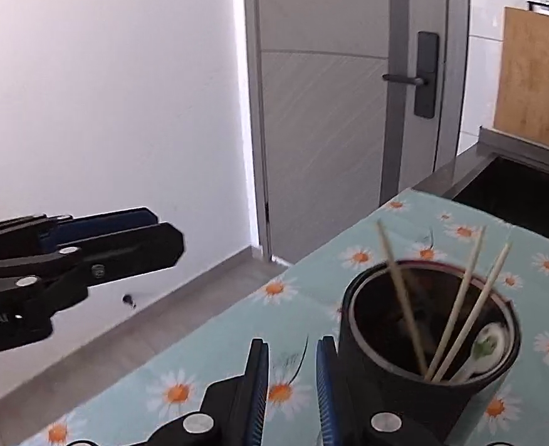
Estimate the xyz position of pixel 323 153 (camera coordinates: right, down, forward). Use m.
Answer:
(0.192, -0.278, 1.515)

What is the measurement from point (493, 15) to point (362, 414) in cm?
114.0

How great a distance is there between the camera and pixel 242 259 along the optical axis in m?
2.032

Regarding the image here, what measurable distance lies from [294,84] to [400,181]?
572 mm

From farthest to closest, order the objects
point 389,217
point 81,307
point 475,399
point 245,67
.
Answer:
point 245,67
point 81,307
point 389,217
point 475,399

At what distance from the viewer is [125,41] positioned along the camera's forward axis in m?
1.221

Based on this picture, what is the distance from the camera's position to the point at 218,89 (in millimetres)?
1586

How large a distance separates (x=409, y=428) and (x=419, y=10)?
123.7cm

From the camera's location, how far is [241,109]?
67.34 inches

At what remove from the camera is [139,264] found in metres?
0.146

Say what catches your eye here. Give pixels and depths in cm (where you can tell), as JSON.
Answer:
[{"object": "grey door", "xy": [324, 46], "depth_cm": 130.2}, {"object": "daisy-print cloth", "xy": [193, 392]}, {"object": "black sink", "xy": [531, 196], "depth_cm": 86.6}, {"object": "white ceramic spoon", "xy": [483, 352], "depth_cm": 20.4}, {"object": "wooden cutting board", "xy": [543, 77], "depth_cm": 78.6}, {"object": "black utensil holder", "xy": [423, 341], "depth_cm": 24.5}]

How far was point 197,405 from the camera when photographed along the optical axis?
0.327 metres

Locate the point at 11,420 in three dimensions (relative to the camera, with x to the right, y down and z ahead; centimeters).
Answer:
(-107.2, 75.9, 112.3)

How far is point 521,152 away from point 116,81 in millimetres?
1347

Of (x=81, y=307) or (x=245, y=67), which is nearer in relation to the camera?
(x=81, y=307)

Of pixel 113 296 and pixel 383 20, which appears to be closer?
pixel 383 20

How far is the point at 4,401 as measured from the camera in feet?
3.934

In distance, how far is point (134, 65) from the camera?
128.4 centimetres
